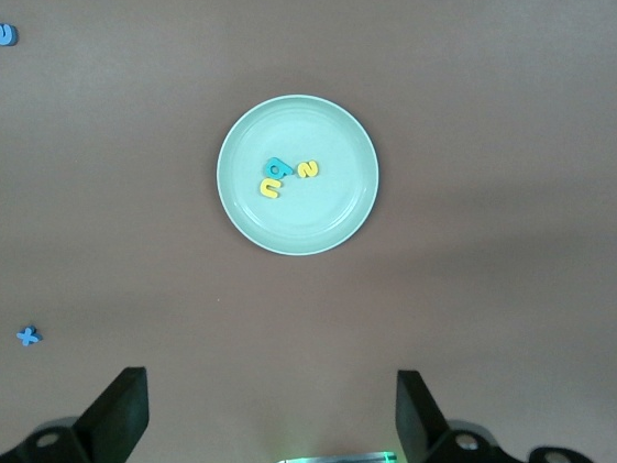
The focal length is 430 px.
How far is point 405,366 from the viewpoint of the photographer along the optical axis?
62.5 cm

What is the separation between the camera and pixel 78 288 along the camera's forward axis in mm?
587

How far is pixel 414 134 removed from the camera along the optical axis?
0.531m

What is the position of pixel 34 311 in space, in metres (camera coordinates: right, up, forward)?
(-0.388, -0.114, 0.596)

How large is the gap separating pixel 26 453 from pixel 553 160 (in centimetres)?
60.0

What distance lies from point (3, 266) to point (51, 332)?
4.43 inches

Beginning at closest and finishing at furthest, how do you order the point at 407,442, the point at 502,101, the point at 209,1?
1. the point at 407,442
2. the point at 209,1
3. the point at 502,101

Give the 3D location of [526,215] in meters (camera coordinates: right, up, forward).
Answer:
(0.288, 0.022, 0.562)

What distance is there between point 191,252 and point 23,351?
0.985 ft

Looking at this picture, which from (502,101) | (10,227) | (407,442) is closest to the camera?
(407,442)

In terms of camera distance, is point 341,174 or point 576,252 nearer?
point 341,174

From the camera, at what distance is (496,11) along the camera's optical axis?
492mm

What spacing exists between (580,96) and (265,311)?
490 millimetres

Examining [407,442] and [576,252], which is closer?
[407,442]

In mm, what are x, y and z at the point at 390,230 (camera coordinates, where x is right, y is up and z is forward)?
(109, 2, 566)

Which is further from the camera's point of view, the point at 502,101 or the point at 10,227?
the point at 10,227

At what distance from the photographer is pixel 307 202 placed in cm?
55.0

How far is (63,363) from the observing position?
2.034ft

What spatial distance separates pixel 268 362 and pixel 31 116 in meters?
0.453

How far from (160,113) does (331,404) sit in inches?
18.74

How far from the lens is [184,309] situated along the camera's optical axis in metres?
0.597

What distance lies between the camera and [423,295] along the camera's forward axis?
593mm

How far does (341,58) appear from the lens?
1.658 feet
